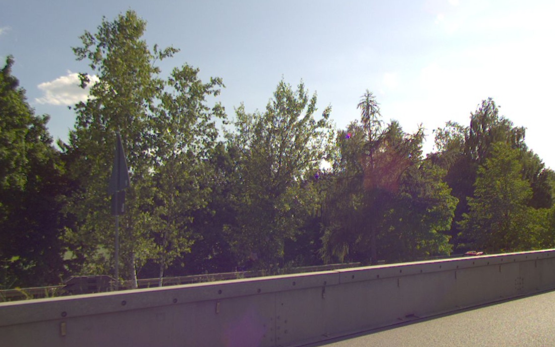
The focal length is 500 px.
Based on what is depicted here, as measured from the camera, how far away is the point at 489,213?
2798 centimetres

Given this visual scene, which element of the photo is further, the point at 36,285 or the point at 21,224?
the point at 21,224

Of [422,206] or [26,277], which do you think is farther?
[26,277]

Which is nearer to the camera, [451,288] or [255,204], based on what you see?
[451,288]

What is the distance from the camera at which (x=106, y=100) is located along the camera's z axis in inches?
503

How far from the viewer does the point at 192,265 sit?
31.8 m

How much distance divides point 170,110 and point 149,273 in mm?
18828

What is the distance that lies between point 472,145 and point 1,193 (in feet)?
158

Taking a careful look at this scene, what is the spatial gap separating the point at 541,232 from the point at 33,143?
27196 mm

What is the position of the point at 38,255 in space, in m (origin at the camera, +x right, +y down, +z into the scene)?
(-13.28, 4.42, 27.49)

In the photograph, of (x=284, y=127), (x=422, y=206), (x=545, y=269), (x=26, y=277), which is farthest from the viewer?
(x=26, y=277)

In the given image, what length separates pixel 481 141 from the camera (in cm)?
5765

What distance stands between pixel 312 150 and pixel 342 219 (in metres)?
3.33

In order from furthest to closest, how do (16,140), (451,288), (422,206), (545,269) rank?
1. (16,140)
2. (422,206)
3. (545,269)
4. (451,288)

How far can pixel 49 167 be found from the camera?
1133 inches

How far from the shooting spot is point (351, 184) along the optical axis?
18162mm

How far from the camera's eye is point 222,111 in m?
14.1

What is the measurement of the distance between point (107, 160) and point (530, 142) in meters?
53.3

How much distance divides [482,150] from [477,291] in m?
53.5

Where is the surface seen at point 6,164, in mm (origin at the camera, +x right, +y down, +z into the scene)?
(-12780, -384, 23639)

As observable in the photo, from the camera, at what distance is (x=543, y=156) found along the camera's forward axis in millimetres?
63079

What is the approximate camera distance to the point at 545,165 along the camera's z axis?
205 feet

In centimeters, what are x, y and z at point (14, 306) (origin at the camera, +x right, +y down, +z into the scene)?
(-422, 205, 789)
